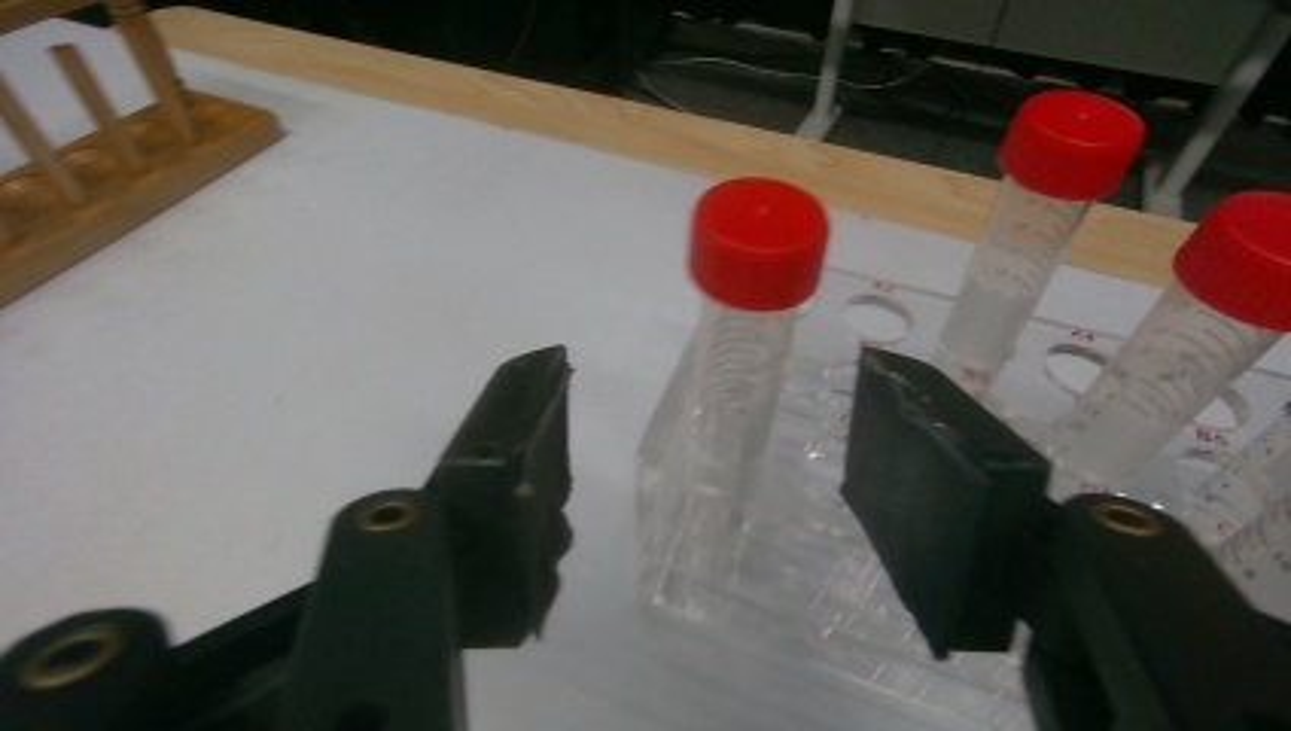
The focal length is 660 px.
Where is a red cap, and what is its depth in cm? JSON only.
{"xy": [759, 229], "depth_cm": 9.7}
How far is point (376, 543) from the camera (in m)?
0.062
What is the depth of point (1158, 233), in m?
0.340
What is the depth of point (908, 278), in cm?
28.5
